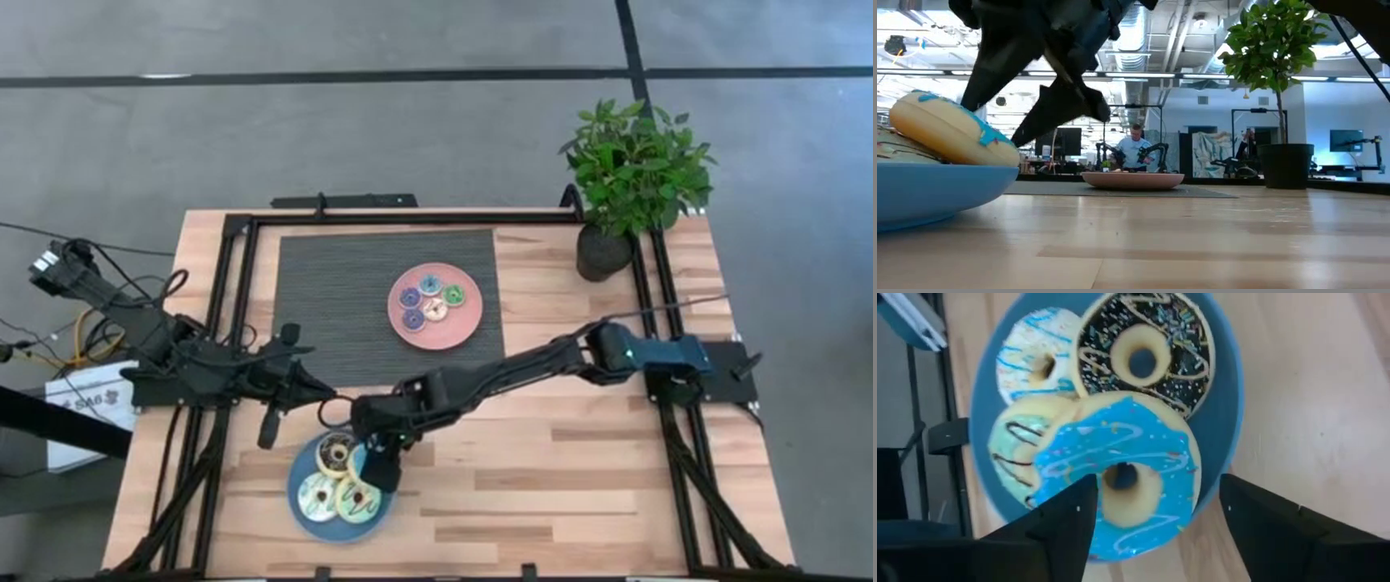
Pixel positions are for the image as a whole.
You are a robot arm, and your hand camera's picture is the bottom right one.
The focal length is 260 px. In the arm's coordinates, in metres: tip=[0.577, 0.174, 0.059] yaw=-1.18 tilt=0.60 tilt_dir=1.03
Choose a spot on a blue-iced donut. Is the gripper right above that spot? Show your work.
Blue-iced donut: at (1116, 474)
Where the gripper would land: (1162, 483)
Offset right in the picture ≈ -0.022 m
Offset up in the picture ≈ 0.004 m
Picture right, in the arm's axes = (cos(yaw), sin(yaw)) = (cos(-1.18), sin(-1.18)) = (0.381, -0.925)
Picture up, in the arm's axes = (-sin(yaw), cos(yaw)) = (0.925, 0.381)
Move = offset right × picture right + offset up × picture up = -0.022 × (0.381, -0.925) + 0.004 × (0.925, 0.381) = (-0.005, 0.022) m
New position = tip + move = (0.577, 0.174) + (-0.005, 0.022) = (0.572, 0.196) m
Length of the move = √((-0.005)² + 0.022²) = 0.023 m
Lined up (within 0.02 m)? 0.023 ≥ 0.02, so no
